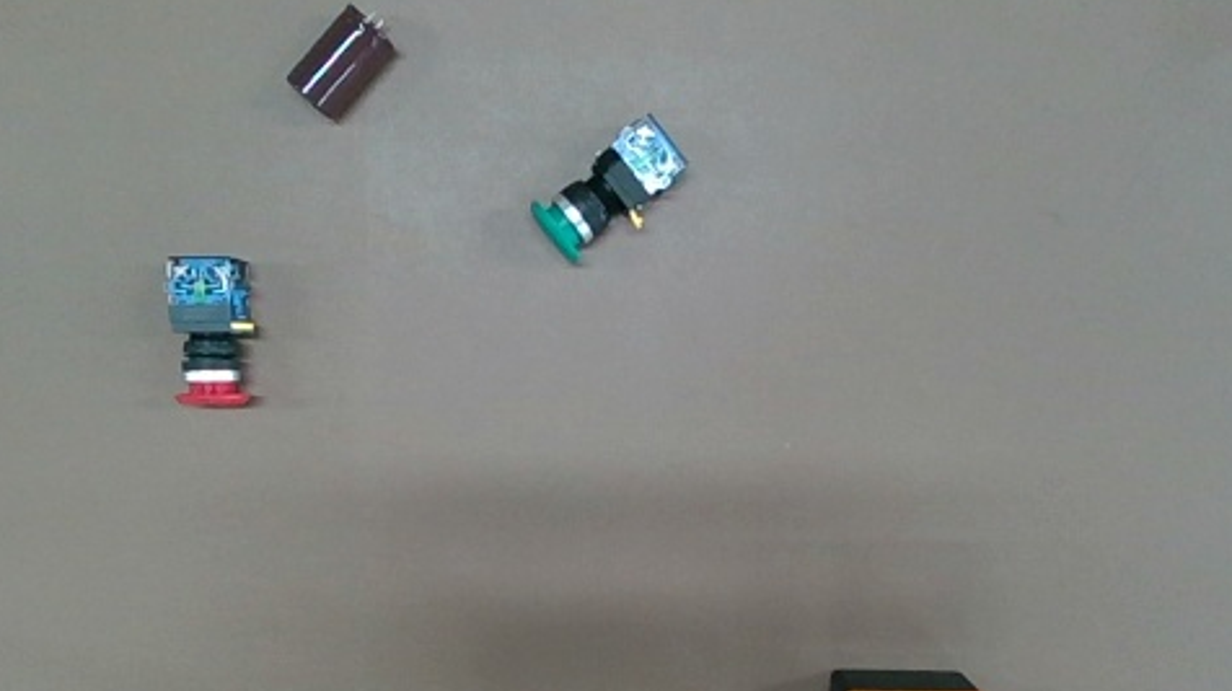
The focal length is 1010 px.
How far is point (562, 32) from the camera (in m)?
0.524
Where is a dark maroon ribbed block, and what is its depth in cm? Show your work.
Position in the image: (345, 58)
Edges: (309, 102), (377, 21)
Size in pixels = √((377 - 309)² + (102 - 21)²) = 106 px
Actual size ≈ 5.4 cm
Depth = focal length · actual size / size in pixels = 1010 · 5.4 / 106 = 51.5 cm
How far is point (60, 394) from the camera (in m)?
0.556
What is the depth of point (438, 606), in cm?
56.8
